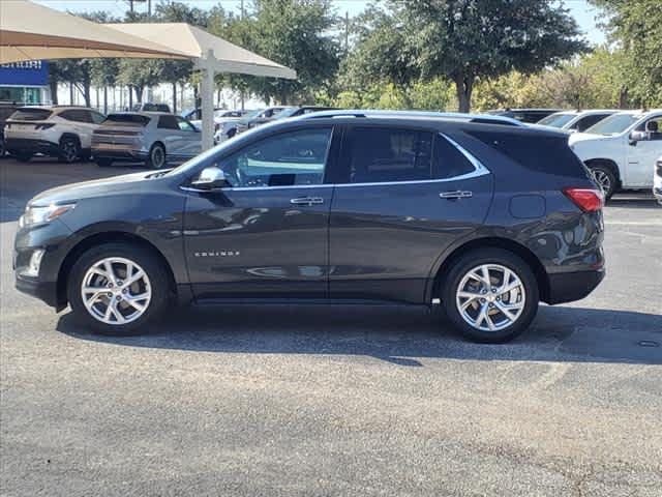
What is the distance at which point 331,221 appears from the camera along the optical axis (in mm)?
6141

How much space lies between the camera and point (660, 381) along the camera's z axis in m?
5.39

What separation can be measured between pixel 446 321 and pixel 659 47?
16.2 meters

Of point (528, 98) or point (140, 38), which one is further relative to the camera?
point (528, 98)

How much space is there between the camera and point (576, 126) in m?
17.2

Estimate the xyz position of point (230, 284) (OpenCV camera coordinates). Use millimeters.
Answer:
(-803, 284, 6273)

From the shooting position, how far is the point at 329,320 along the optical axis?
273 inches

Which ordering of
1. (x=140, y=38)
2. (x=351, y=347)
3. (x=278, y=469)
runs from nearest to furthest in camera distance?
(x=278, y=469), (x=351, y=347), (x=140, y=38)

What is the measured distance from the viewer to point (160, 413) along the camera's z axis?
477 cm

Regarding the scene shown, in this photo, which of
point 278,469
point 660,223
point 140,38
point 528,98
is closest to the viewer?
point 278,469

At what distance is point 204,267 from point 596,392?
3.06 metres

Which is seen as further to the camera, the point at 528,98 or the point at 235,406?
the point at 528,98

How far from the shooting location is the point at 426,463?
4.14 m

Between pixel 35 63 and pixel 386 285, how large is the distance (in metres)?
43.2

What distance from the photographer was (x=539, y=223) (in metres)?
6.16

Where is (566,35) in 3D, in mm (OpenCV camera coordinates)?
(7580, -6847, 25375)

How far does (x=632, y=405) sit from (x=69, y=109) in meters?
22.3

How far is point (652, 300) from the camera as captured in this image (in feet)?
25.3

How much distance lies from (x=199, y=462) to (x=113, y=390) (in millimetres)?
1259

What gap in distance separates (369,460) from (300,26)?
34357 millimetres

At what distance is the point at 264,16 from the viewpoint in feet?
123

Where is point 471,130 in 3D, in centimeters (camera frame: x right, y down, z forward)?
(113, -94, 633)

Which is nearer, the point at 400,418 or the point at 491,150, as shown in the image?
the point at 400,418
